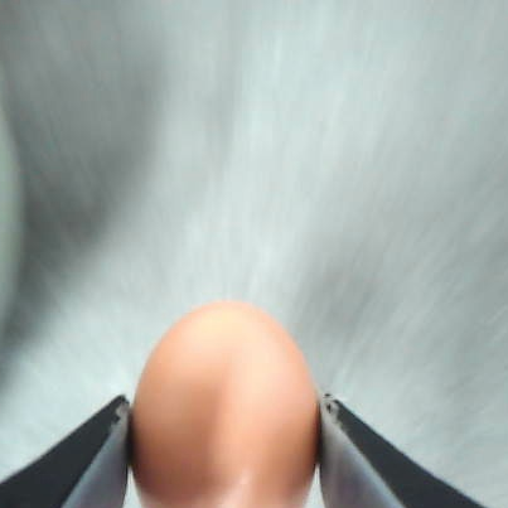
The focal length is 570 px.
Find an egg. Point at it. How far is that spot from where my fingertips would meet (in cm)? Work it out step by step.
Where the fingertips would meet: pixel (231, 410), depth ≈ 13.4 cm
Egg: pixel (226, 410), depth ≈ 11.1 cm
Ahead = object depth - fingertip depth = 11.1 - 13.4 = -2.3 cm
Right of the fingertips ≈ -0.1 cm
Down from the fingertips ≈ -0.4 cm
Total distance = √(ahead² + right² + down²) = √((-2.3)² + (-0.1)² + (-0.4)²) = 2.3 cm
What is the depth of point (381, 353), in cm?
23.0
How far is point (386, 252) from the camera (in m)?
0.24
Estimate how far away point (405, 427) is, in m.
0.23
